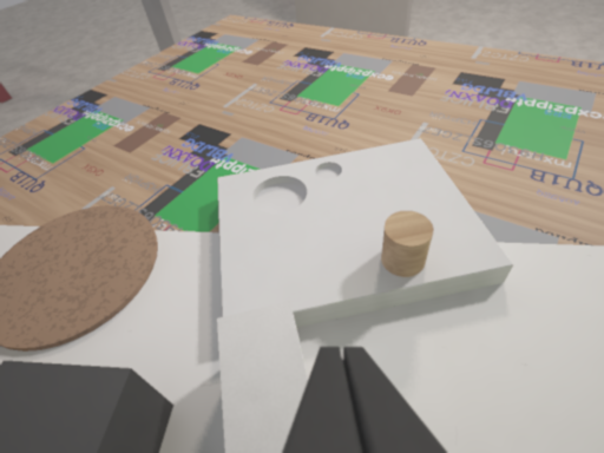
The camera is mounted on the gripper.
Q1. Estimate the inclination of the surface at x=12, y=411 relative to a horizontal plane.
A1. 0°

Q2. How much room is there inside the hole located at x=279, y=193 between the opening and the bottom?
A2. 6 mm

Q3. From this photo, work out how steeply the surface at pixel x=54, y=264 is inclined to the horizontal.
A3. 0°

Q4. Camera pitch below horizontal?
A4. 47°

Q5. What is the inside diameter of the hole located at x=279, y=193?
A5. 35 mm

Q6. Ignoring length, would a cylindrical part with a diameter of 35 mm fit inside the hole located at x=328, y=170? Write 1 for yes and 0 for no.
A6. 0

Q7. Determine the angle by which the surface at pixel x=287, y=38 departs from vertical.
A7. 90°

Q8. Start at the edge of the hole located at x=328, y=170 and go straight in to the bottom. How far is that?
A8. 4 mm

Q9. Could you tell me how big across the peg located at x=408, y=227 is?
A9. 22 mm

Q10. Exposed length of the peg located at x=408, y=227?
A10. 24 mm

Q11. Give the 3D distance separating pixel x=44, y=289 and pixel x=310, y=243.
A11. 157 mm

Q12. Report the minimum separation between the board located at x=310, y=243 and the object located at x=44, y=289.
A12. 43 mm

